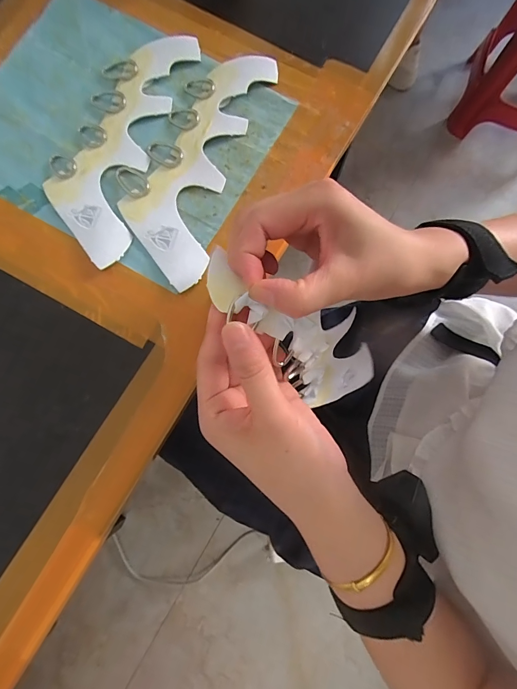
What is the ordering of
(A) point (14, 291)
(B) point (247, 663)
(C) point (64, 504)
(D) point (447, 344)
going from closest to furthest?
(C) point (64, 504) < (A) point (14, 291) < (D) point (447, 344) < (B) point (247, 663)

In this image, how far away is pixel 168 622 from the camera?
2.847ft

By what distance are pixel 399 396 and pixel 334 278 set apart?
0.244 metres

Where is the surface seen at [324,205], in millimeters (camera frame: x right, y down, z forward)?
(35, -74, 189)

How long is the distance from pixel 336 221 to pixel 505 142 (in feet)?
4.551

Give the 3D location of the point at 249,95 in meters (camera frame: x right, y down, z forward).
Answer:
(-0.008, -0.219, 0.314)

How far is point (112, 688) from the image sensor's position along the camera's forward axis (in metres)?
0.864

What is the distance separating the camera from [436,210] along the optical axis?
1.160 m

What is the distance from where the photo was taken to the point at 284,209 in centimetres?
19.1

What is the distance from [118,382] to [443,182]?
122.1 cm

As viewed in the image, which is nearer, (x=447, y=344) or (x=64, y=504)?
(x=64, y=504)

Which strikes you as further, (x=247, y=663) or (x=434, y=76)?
(x=434, y=76)

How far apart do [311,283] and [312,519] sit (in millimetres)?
132

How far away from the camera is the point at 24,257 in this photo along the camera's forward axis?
0.950 feet

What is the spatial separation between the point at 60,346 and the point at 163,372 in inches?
3.37

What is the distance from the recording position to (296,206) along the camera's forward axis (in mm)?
190

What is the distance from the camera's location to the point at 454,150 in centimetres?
116.2

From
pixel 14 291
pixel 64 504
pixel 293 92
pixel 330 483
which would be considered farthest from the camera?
pixel 293 92

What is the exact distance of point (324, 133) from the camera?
12.36 inches

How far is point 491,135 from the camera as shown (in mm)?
1171

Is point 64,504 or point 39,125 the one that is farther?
point 39,125

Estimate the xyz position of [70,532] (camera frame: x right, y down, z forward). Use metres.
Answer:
(-0.130, 0.130, 0.248)
